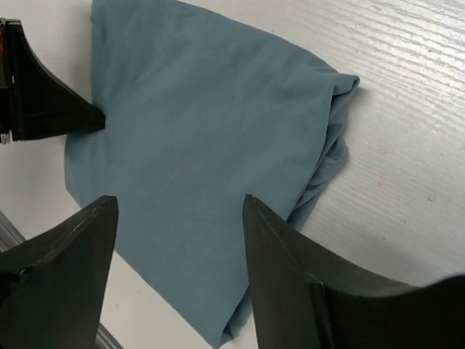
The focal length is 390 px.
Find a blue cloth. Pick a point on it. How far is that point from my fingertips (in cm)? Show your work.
Where the fingertips would meet: at (179, 205), depth ≈ 14.9 cm
Blue cloth: at (223, 111), depth ≈ 30.5 cm
Ahead = object depth − fingertip depth = 30.5 − 14.9 = 15.6 cm
Right of the fingertips ≈ 2.7 cm
Down from the fingertips ≈ -5.6 cm
Distance = √(ahead² + right² + down²) = √(15.6² + 2.7² + (-5.6)²) = 16.8 cm
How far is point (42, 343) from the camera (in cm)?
7.8
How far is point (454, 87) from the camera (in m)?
0.231
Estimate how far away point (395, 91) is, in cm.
24.9
